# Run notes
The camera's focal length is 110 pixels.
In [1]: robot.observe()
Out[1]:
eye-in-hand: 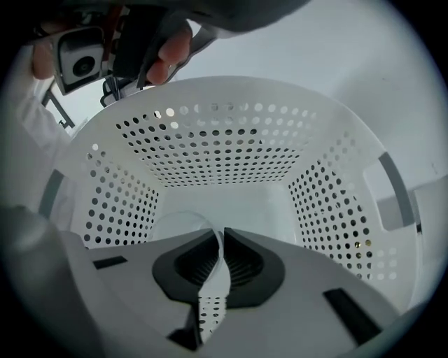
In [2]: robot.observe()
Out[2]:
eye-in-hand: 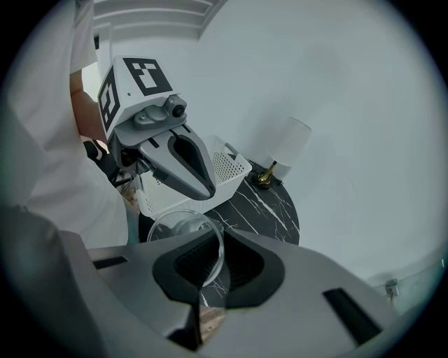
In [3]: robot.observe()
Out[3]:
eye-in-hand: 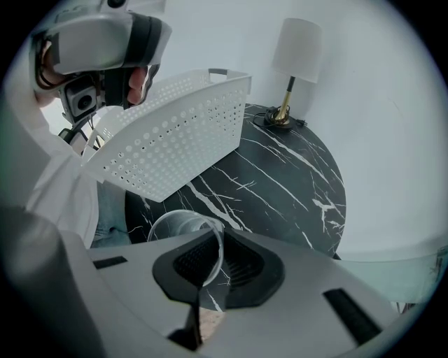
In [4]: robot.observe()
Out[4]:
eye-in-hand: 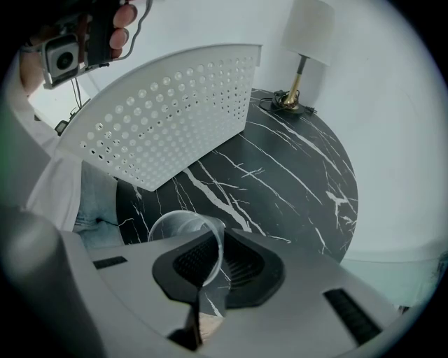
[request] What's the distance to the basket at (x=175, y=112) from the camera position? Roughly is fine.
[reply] 13cm, roughly.
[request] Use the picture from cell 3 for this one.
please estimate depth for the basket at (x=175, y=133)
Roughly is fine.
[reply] Maybe 16cm.
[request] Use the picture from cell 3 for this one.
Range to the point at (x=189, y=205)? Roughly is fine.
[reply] Close to 27cm.
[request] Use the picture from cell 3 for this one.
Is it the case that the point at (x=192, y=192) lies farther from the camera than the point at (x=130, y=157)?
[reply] yes
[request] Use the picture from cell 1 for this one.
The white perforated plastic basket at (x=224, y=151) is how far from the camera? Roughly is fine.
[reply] I'd estimate 15cm.
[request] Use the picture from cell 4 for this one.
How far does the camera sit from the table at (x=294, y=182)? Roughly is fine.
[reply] The depth is 22cm.
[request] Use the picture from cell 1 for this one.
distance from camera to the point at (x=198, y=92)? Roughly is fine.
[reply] About 8cm.
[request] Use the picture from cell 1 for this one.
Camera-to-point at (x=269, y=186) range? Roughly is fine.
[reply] Depth: 24cm.
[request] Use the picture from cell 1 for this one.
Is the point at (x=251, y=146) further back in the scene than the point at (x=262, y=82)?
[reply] yes
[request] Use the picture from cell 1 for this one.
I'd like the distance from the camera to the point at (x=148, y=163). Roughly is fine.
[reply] Roughly 16cm from the viewpoint.
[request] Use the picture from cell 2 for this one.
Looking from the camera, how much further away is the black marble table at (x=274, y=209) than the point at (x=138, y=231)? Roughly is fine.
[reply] Roughly 18cm.
